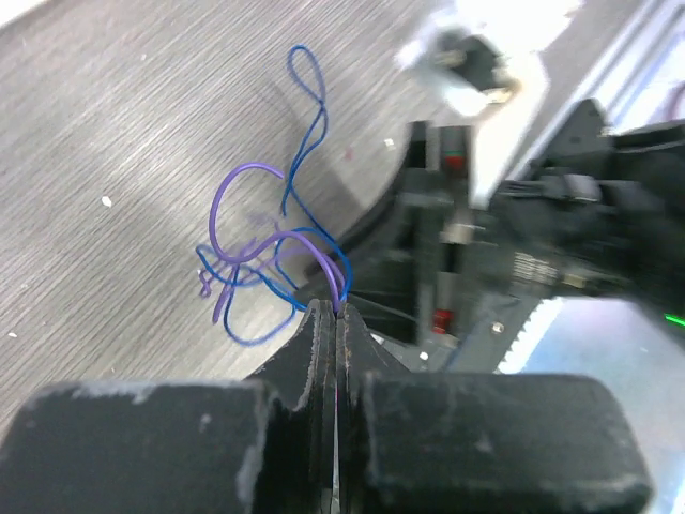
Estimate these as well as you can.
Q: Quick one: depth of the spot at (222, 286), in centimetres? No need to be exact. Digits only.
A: 25
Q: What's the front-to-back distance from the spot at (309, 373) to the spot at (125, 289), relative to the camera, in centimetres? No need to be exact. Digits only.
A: 15
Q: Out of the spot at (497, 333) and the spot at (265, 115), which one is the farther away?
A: spot at (497, 333)
